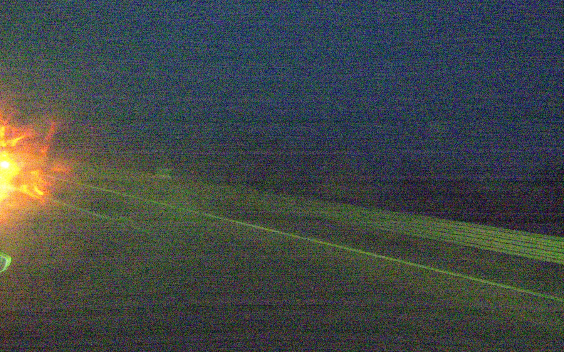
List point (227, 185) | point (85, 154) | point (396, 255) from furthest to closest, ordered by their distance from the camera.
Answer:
1. point (85, 154)
2. point (227, 185)
3. point (396, 255)

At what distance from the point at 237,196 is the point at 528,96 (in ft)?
45.5

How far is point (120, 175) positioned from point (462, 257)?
20750 mm

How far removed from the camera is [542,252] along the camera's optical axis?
8469 millimetres

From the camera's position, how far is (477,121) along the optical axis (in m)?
1.36

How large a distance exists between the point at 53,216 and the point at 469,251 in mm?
12131

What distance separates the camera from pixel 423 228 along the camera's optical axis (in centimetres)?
1014

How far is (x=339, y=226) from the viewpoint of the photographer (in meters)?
11.7

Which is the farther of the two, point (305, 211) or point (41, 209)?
point (305, 211)

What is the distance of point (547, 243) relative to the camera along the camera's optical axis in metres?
8.47

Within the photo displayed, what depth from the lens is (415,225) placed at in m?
10.3

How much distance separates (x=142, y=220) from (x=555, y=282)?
11.7 metres

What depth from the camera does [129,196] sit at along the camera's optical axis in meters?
14.0

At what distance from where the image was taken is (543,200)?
200 feet

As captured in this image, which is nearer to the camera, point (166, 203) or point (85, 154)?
point (166, 203)

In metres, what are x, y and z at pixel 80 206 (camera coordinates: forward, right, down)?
(8.79, -6.15, 0.66)

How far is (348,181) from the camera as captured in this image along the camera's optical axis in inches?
632

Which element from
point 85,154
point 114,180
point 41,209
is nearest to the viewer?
point 41,209

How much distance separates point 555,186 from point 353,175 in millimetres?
67492

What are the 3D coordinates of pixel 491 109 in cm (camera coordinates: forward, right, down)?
(141, 101, -35)

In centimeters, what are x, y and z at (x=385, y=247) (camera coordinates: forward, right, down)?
(1055, 371, 223)

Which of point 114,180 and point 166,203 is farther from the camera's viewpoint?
point 114,180

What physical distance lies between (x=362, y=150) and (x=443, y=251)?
907cm
